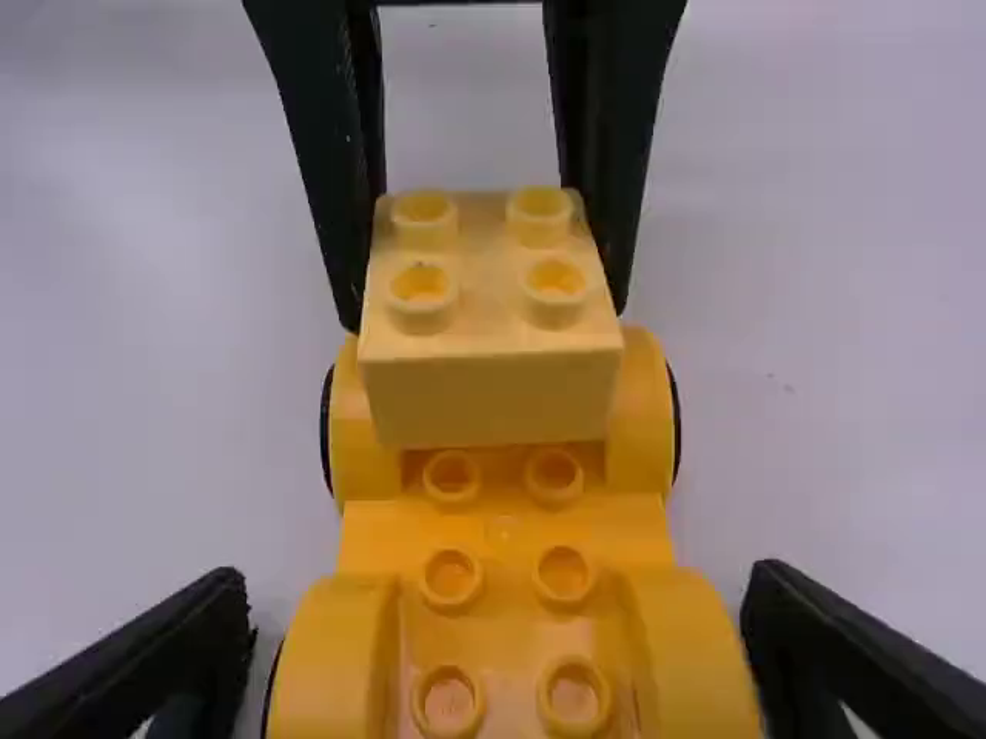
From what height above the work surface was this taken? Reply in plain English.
The camera is at 4.3 in.

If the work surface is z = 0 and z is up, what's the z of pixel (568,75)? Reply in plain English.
Its height is 2.3 in.

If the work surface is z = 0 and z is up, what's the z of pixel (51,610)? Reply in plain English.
It's 0.0 in up.

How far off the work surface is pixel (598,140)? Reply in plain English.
It's 2.6 in up.

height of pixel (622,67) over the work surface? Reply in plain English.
It's 2.9 in up.

